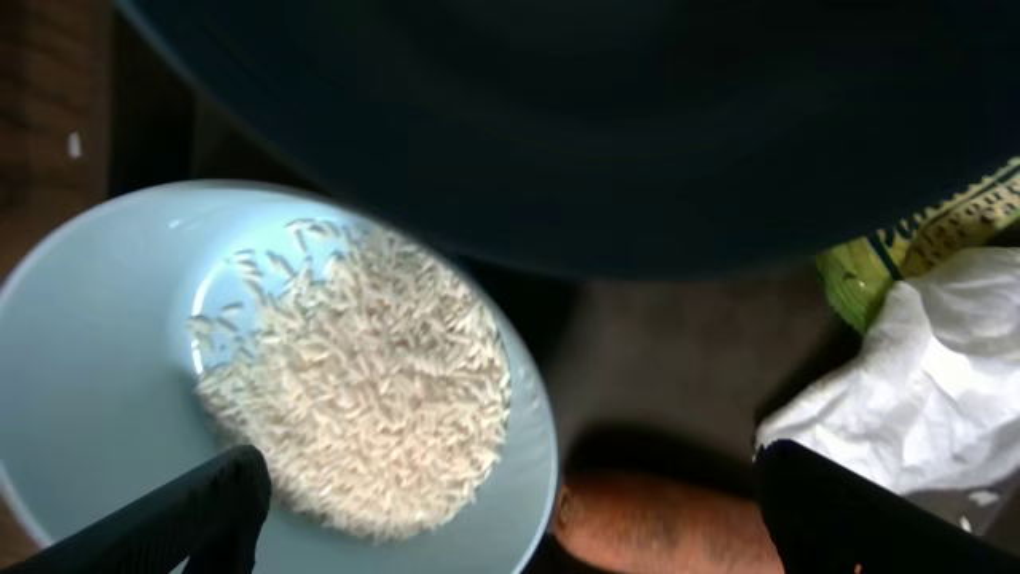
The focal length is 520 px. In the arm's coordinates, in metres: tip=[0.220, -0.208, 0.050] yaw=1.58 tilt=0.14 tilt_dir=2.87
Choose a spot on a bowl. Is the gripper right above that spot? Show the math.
Bowl: pixel (107, 431)
Where the gripper would land: (504, 369)
Gap right in the picture ~ -0.100 m
Gap up in the picture ~ -0.014 m
Picture right, in the arm's axes = (cos(yaw), sin(yaw)) = (cos(1.58), sin(1.58)) = (-0.009, 1.000)
Picture up, in the arm's axes = (-sin(yaw), cos(yaw)) = (-1.000, -0.009)
Move = gap right * picture right + gap up * picture up = -0.100 * (-0.009, 1.000) + (-0.014) * (-1.000, -0.009) = (0.015, -0.100) m
Goal = tip + move = (0.220, -0.208) + (0.015, -0.100) = (0.235, -0.308) m
Length of the move = sqrt(0.015**2 + (-0.100)**2) = 0.101 m
Lined up (within 0.02 m)? 0.101 >= 0.02, so no
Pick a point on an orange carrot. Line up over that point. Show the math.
Orange carrot: pixel (643, 525)
Where the gripper would land: (504, 369)
Gap right in the picture ~ 0.039 m
Gap up in the picture ~ -0.045 m
Picture right, in the arm's axes = (cos(yaw), sin(yaw)) = (cos(1.58), sin(1.58)) = (-0.009, 1.000)
Picture up, in the arm's axes = (-sin(yaw), cos(yaw)) = (-1.000, -0.009)
Move = gap right * picture right + gap up * picture up = 0.039 * (-0.009, 1.000) + (-0.045) * (-1.000, -0.009) = (0.045, 0.039) m
Goal = tip + move = (0.220, -0.208) + (0.045, 0.039) = (0.265, -0.169) m
Length of the move = sqrt(0.045**2 + 0.039**2) = 0.060 m
Lined up before moving (within 0.02 m)? 0.060 >= 0.02, so no
